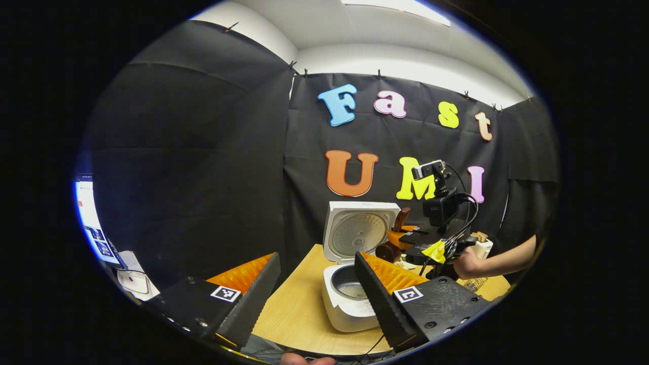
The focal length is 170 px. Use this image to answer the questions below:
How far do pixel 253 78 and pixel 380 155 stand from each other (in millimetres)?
886

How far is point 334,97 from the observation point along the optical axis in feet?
2.973

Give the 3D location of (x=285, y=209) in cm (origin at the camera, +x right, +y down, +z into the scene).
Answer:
(-24.3, 17.0, 99.8)

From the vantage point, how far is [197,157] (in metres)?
0.490

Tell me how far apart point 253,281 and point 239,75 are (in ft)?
2.954

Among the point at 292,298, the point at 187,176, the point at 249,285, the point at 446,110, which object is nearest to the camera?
the point at 249,285

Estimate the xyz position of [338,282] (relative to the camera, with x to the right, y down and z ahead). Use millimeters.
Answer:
(49, 359, 440)

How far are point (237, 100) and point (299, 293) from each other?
37.66 inches

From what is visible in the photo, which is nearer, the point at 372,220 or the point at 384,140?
the point at 372,220

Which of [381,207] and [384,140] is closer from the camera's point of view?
[381,207]

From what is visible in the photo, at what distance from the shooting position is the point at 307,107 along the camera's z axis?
37.14 inches

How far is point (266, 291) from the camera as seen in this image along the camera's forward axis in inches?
3.78

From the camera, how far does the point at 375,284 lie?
8.6 cm

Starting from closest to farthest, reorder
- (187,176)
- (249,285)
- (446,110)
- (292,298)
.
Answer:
(249,285)
(292,298)
(187,176)
(446,110)

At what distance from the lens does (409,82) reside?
784mm

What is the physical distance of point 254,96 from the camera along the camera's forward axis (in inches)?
26.25

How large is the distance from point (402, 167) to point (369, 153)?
0.742 feet

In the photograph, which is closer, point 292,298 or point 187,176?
point 292,298

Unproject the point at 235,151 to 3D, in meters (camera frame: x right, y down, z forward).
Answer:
(-0.410, -0.176, 0.651)

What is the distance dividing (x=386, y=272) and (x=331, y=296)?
12.64 inches

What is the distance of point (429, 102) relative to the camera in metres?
0.777

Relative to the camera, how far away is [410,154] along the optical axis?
0.874 metres

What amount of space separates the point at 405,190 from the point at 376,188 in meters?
0.182
